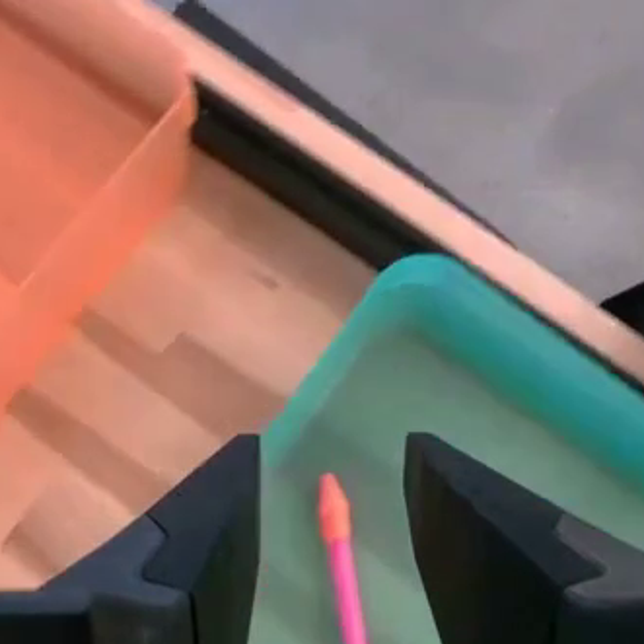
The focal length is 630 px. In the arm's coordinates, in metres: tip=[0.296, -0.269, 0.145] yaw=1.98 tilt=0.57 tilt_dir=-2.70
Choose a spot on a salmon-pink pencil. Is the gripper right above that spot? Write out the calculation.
Salmon-pink pencil: at (335, 506)
Spot straight below the gripper: (317, 475)
Gap right in the picture ≈ 0.007 m
Gap up in the picture ≈ -0.012 m
Picture right, in the arm's axes = (cos(yaw), sin(yaw)) = (cos(1.98), sin(1.98)) = (-0.398, 0.917)
Picture up, in the arm's axes = (-sin(yaw), cos(yaw)) = (-0.917, -0.398)
Move = gap right × picture right + gap up × picture up = 0.007 × (-0.398, 0.917) + (-0.012) × (-0.917, -0.398) = (0.008, 0.011) m
New position = tip + move = (0.296, -0.269) + (0.008, 0.011) = (0.304, -0.258) m
Length of the move = √(0.008² + 0.011²) = 0.014 m
Lined up (within 0.02 m)? 0.014 < 0.02, so yes
